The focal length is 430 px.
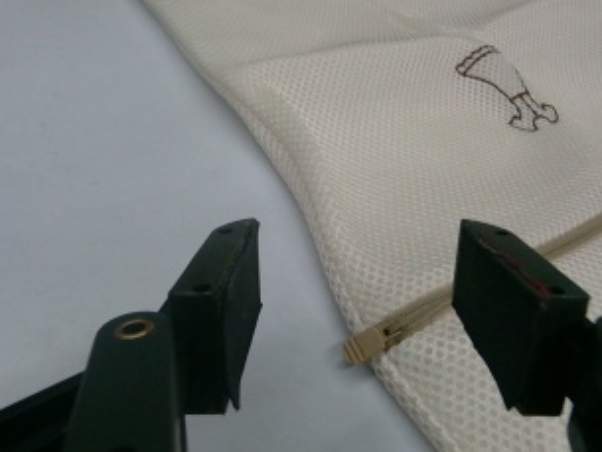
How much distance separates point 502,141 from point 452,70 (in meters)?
0.06

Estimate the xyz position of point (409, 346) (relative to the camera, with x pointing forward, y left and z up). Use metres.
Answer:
(0.167, -0.043, -0.047)

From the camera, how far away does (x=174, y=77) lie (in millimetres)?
278

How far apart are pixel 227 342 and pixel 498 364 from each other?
0.05 metres

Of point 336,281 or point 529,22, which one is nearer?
point 336,281

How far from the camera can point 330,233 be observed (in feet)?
0.66

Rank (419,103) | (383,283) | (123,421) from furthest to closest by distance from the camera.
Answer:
(419,103)
(383,283)
(123,421)

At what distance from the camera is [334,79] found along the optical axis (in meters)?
0.25

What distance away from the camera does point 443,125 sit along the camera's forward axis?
0.25 metres

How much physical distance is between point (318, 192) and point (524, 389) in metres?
0.15

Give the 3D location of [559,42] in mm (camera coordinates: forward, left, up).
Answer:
(306, -190, 135)

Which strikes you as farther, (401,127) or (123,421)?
(401,127)

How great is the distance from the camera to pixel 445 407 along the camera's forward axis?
0.15 m

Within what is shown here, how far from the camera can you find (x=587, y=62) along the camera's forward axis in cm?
29.7

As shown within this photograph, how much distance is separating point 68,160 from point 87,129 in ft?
0.09

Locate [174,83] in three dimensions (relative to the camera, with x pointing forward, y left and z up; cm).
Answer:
(27.4, 8.0, 9.0)

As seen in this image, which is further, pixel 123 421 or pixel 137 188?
pixel 137 188

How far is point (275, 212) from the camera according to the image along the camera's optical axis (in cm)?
21.6

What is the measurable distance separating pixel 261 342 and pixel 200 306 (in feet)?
0.34

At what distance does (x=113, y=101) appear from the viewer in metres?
0.26

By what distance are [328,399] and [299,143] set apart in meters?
0.13

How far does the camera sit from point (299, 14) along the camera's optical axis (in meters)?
0.34

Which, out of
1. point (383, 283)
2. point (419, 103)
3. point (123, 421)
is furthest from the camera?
point (419, 103)
